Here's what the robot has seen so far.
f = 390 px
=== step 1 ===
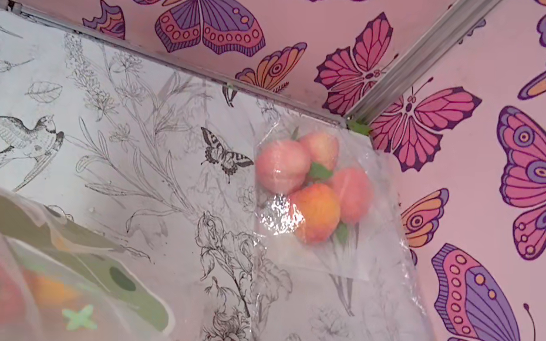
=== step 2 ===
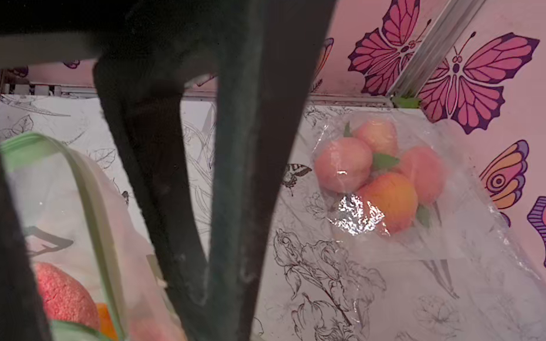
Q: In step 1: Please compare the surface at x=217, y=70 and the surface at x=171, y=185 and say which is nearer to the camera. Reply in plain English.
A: Between the surface at x=217, y=70 and the surface at x=171, y=185, the lens is nearest to the surface at x=171, y=185.
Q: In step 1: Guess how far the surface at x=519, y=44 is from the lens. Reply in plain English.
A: The range from the camera to the surface at x=519, y=44 is 68.2 centimetres.
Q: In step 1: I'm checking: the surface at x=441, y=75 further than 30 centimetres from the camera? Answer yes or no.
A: Yes.
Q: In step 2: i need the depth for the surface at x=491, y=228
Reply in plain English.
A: From the look of it, the surface at x=491, y=228 is 66.1 centimetres from the camera.
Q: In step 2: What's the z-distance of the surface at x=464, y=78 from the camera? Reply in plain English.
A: The depth of the surface at x=464, y=78 is 79.2 centimetres.
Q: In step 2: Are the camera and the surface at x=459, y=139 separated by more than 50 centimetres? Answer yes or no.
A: Yes.
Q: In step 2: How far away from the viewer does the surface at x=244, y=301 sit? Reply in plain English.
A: From where the picture was taken, the surface at x=244, y=301 is about 7.7 centimetres away.
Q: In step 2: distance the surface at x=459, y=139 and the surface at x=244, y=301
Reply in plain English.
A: Measured point to point, the surface at x=459, y=139 and the surface at x=244, y=301 are 77.7 centimetres apart.
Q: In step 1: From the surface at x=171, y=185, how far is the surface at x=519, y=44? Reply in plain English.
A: The surface at x=171, y=185 and the surface at x=519, y=44 sit about 51.2 centimetres from each other.
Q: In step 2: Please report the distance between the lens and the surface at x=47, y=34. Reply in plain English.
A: The surface at x=47, y=34 appears at a camera distance of 8.1 centimetres.
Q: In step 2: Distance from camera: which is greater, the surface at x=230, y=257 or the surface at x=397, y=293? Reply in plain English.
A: Of the surface at x=230, y=257 and the surface at x=397, y=293, the one farther from the camera is the surface at x=397, y=293.
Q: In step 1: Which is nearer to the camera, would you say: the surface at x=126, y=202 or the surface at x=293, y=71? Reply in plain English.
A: The surface at x=126, y=202 and the surface at x=293, y=71 differ in depth, and the closer of them is the surface at x=126, y=202.
